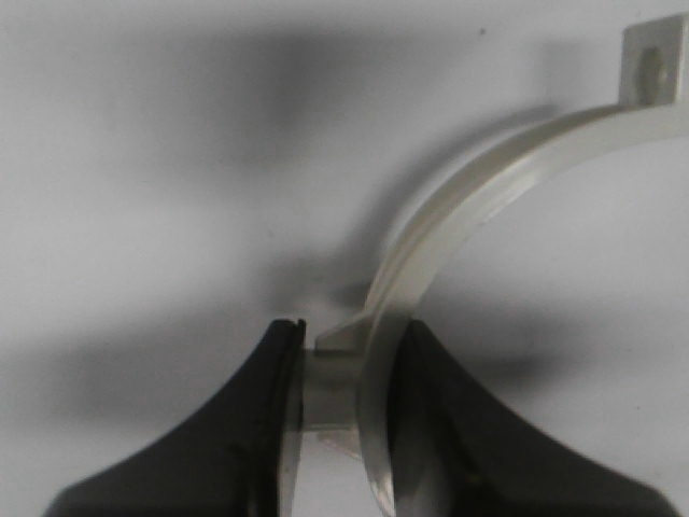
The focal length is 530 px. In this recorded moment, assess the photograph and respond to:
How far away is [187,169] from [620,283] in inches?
5.09

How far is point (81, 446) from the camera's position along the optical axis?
0.457 feet

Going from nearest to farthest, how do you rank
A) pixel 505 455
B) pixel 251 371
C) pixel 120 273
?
pixel 505 455 → pixel 251 371 → pixel 120 273

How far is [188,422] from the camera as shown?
78mm

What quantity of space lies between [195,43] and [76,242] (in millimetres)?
56

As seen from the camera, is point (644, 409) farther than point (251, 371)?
Yes

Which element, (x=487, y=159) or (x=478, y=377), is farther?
(x=478, y=377)

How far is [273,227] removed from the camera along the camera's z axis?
138 mm

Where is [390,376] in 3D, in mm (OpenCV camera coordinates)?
(10, 31, 115)

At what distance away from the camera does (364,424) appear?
117 millimetres

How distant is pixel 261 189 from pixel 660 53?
0.09 meters

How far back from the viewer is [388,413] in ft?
0.38

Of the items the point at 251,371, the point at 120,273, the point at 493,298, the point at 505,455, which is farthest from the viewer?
the point at 493,298

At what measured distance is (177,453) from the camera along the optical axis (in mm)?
68

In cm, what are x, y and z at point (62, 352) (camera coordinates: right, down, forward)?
(-7.1, 3.0, 13.4)

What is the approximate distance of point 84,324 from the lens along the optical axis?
0.439ft

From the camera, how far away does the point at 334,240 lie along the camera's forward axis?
0.464 ft

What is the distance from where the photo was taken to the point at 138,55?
0.410 feet

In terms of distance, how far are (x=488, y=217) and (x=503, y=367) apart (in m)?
0.07

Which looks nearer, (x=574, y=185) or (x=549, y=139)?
(x=549, y=139)

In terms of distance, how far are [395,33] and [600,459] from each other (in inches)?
5.74

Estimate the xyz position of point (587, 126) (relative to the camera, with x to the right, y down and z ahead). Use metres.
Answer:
(0.047, -0.021, 0.104)

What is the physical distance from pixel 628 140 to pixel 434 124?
0.161 ft
